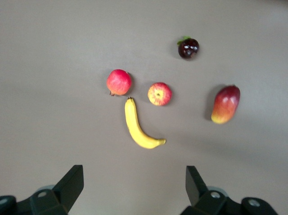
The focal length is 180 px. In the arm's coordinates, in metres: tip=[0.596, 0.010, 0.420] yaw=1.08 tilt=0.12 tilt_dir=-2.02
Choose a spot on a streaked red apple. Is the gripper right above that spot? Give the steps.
Streaked red apple: pixel (160, 94)
Going straight down, the gripper lands at: (157, 115)
Gap right in the picture ≈ 0.011 m
Gap up in the picture ≈ 0.073 m
Picture right, in the arm's axes = (cos(yaw), sin(yaw)) = (cos(1.08), sin(1.08)) = (0.471, 0.882)
Picture up, in the arm's axes = (-sin(yaw), cos(yaw)) = (-0.882, 0.471)
Move = gap right * picture right + gap up * picture up = 0.011 * (0.471, 0.882) + 0.073 * (-0.882, 0.471) = (-0.059, 0.044) m
New position = tip + move = (0.596, 0.010) + (-0.059, 0.044) = (0.537, 0.054) m
Length of the move = sqrt((-0.059)^2 + 0.044^2) = 0.074 m
Lined up (within 0.02 m)? 0.074 >= 0.02, so no
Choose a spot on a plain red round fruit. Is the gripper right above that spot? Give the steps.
Plain red round fruit: pixel (119, 83)
Going straight down, the gripper lands at: (157, 115)
Gap right in the picture ≈ -0.110 m
Gap up in the picture ≈ 0.109 m
Picture right, in the arm's axes = (cos(yaw), sin(yaw)) = (cos(1.08), sin(1.08)) = (0.471, 0.882)
Picture up, in the arm's axes = (-sin(yaw), cos(yaw)) = (-0.882, 0.471)
Move = gap right * picture right + gap up * picture up = -0.110 * (0.471, 0.882) + 0.109 * (-0.882, 0.471) = (-0.148, -0.046) m
New position = tip + move = (0.596, 0.010) + (-0.148, -0.046) = (0.448, -0.036) m
Length of the move = sqrt((-0.148)^2 + (-0.046)^2) = 0.155 m
Lined up (within 0.02 m)? 0.155 >= 0.02, so no
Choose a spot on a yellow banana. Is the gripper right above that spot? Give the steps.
Yellow banana: pixel (137, 127)
Going straight down, the gripper lands at: (157, 115)
Gap right in the picture ≈ -0.066 m
Gap up in the picture ≈ -0.036 m
Picture right, in the arm's axes = (cos(yaw), sin(yaw)) = (cos(1.08), sin(1.08)) = (0.471, 0.882)
Picture up, in the arm's axes = (-sin(yaw), cos(yaw)) = (-0.882, 0.471)
Move = gap right * picture right + gap up * picture up = -0.066 * (0.471, 0.882) + (-0.036) * (-0.882, 0.471) = (0.001, -0.075) m
New position = tip + move = (0.596, 0.010) + (0.001, -0.075) = (0.597, -0.065) m
Length of the move = sqrt(0.001^2 + (-0.075)^2) = 0.075 m
Lined up (within 0.02 m)? 0.075 >= 0.02, so no
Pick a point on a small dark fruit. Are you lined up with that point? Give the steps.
Small dark fruit: pixel (188, 48)
Going straight down, the gripper lands at: (157, 115)
Gap right in the picture ≈ 0.094 m
Gap up in the picture ≈ 0.203 m
Picture right, in the arm's axes = (cos(yaw), sin(yaw)) = (cos(1.08), sin(1.08)) = (0.471, 0.882)
Picture up, in the arm's axes = (-sin(yaw), cos(yaw)) = (-0.882, 0.471)
Move = gap right * picture right + gap up * picture up = 0.094 * (0.471, 0.882) + 0.203 * (-0.882, 0.471) = (-0.135, 0.179) m
New position = tip + move = (0.596, 0.010) + (-0.135, 0.179) = (0.461, 0.189) m
Length of the move = sqrt((-0.135)^2 + 0.179^2) = 0.224 m
Lined up (within 0.02 m)? 0.224 >= 0.02, so no
